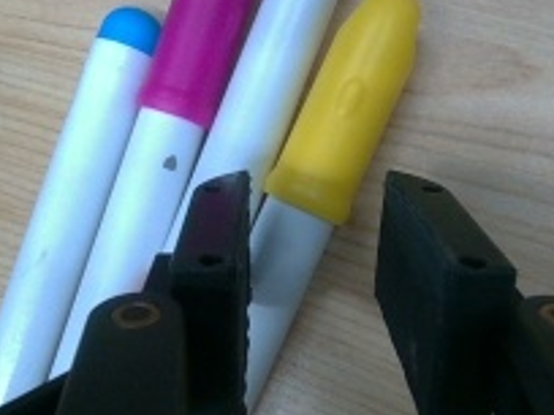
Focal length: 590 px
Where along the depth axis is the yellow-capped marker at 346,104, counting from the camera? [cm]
11.1 centimetres
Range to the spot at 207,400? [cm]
7.7 centimetres
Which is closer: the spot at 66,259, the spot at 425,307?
the spot at 425,307
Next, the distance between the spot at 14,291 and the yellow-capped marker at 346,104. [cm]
7.9 centimetres
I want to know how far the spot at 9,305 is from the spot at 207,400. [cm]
6.7 centimetres
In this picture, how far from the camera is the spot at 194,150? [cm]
12.0 centimetres
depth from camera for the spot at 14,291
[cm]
12.3 centimetres
